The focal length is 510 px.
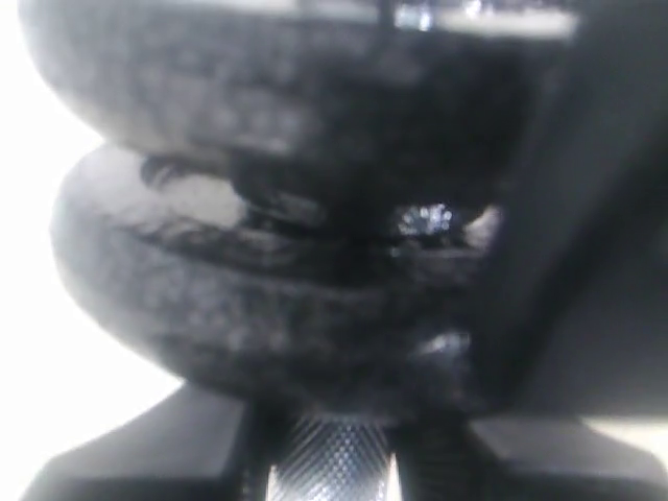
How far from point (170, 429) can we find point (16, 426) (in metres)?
0.246

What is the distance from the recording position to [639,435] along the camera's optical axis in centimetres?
20.5

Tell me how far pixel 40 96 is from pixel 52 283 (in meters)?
0.128

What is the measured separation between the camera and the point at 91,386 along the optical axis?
255 mm

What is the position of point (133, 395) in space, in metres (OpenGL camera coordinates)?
(-0.096, -0.081, -0.249)

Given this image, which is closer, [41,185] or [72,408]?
[72,408]

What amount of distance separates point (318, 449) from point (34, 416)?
22.5 centimetres

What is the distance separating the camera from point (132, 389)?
250 millimetres

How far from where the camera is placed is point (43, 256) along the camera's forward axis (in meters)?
0.288

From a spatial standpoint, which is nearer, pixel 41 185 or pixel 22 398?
pixel 22 398

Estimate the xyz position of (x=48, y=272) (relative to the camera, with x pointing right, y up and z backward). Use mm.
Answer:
(-155, -25, -283)

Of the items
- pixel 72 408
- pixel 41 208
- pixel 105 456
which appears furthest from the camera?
pixel 41 208

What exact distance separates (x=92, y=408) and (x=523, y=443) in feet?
0.791

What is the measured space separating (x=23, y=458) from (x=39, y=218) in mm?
127

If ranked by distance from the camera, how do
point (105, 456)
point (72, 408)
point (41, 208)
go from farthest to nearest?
point (41, 208), point (72, 408), point (105, 456)

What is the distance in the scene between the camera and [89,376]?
25.7 cm

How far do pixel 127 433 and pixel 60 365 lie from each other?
0.761 ft

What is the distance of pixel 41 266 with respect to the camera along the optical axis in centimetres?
28.6

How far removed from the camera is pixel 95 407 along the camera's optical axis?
251mm

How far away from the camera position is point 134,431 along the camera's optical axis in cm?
6.6

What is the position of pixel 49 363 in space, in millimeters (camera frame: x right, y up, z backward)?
(-144, -70, -265)

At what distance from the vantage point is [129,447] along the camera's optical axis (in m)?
0.061

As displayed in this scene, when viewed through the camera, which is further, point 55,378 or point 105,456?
point 55,378
